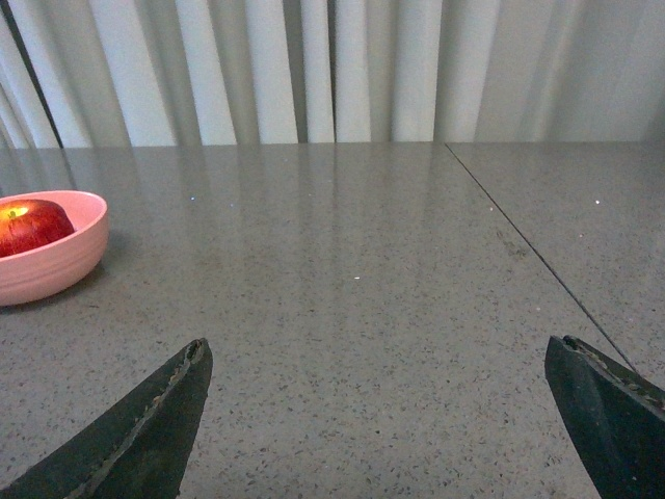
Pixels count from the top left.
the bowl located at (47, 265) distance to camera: 29.0 cm
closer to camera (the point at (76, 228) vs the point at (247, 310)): the point at (247, 310)
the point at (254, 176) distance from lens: 58.3 cm
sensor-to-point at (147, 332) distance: 29.5 cm
